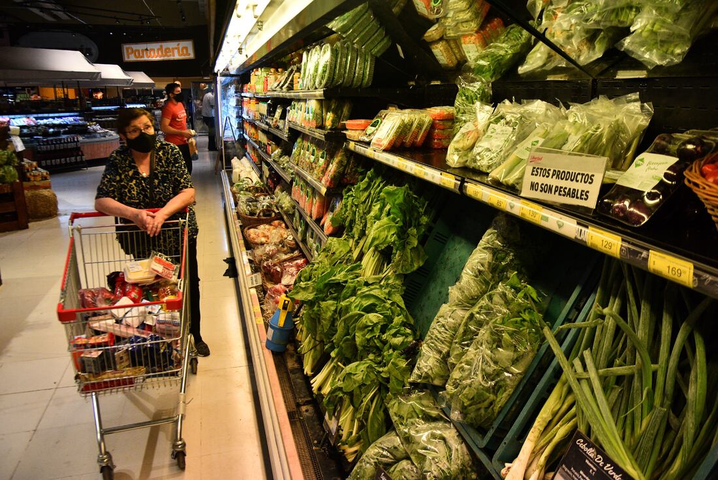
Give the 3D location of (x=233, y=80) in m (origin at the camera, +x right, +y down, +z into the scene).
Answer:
(-2.62, -3.33, 9.91)

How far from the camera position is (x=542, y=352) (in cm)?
131

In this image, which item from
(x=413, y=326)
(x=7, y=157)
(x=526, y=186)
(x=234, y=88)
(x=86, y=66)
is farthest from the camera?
(x=86, y=66)

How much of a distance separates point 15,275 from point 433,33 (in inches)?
196

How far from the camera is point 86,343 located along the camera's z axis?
2.03m

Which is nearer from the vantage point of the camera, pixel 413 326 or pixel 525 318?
pixel 525 318

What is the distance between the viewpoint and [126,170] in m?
2.77

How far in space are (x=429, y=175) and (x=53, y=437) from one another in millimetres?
2588

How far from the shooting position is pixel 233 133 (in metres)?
9.66

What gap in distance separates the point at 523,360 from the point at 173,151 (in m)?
2.45

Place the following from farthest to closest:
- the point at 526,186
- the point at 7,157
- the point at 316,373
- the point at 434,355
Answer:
the point at 7,157 > the point at 316,373 > the point at 434,355 > the point at 526,186

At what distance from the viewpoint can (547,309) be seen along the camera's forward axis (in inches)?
63.2

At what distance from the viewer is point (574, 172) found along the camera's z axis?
44.0 inches

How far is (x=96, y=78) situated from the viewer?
12.7m

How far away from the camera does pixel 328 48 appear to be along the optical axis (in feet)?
9.64

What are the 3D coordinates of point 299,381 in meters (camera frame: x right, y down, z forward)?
(-0.33, 0.79, 2.67)

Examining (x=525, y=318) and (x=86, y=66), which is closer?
(x=525, y=318)

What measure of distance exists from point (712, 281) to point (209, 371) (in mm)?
3129

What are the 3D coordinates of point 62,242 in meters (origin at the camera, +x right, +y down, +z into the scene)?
(-3.80, 0.03, 6.11)

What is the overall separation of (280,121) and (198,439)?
327 centimetres

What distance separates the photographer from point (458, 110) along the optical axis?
215 cm

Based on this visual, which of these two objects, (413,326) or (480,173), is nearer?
(480,173)

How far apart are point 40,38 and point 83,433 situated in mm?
18316
